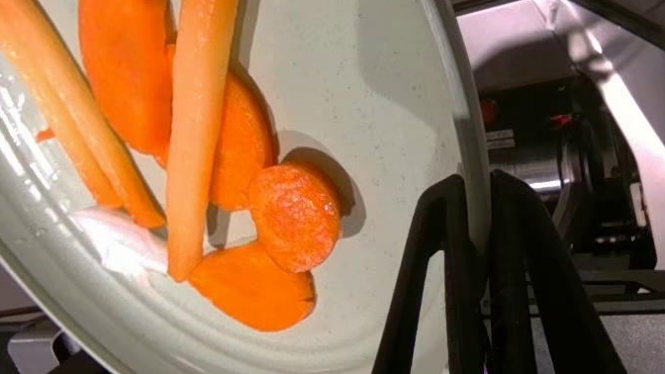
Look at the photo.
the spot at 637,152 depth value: 30.9 in.
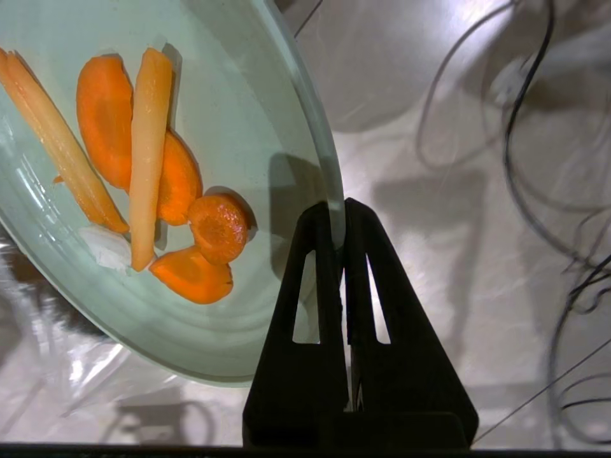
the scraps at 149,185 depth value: 6.0 in.
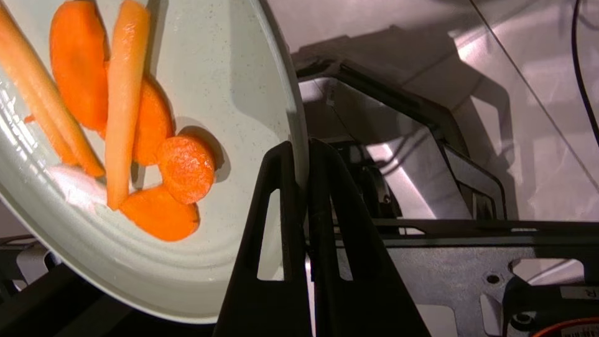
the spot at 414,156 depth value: 22.3 in.
